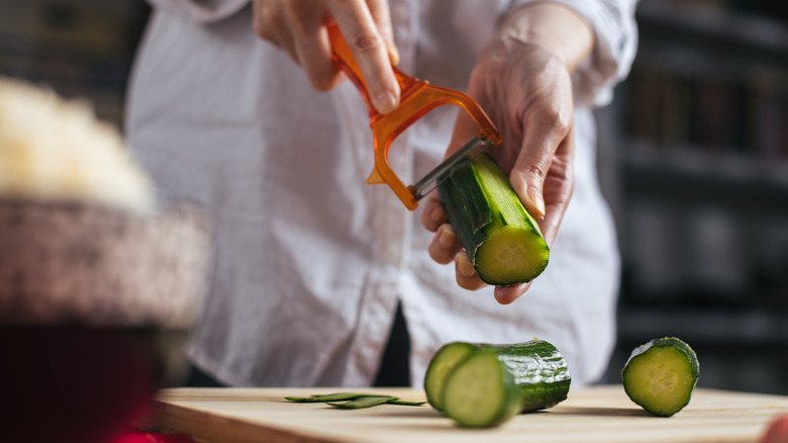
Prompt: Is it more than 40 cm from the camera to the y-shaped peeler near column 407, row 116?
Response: yes

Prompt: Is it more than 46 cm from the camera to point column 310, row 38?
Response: yes

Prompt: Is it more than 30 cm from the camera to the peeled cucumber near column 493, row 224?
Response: yes

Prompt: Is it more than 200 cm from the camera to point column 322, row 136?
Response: no

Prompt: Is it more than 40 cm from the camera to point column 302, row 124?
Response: yes

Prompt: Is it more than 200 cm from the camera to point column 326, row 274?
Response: no

